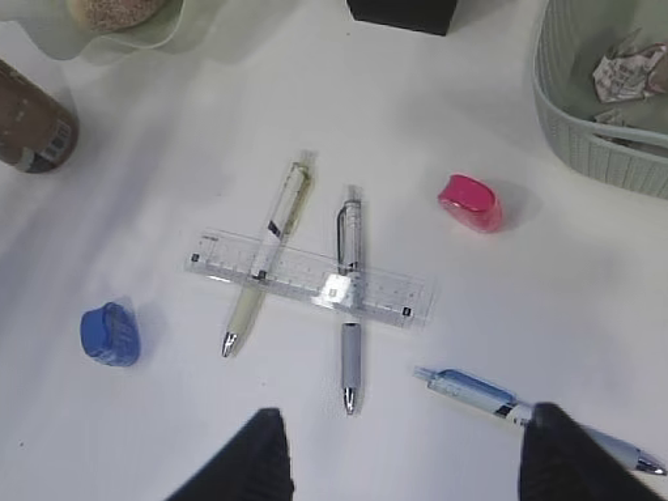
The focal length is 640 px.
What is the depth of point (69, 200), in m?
0.475
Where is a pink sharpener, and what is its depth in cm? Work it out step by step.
Pixel: (469, 199)
Edges: (447, 187), (501, 221)
Span in the image = sqrt((501 - 447)^2 + (221 - 187)^2) = 64 px
True span ≈ 4.0 cm
Depth = focal length * true span / span in the image = 640 * 4.0 / 64 = 40.0 cm
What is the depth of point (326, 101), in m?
0.454
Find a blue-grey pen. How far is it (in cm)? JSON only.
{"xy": [454, 385], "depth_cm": 37.9}
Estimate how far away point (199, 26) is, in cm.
49.2
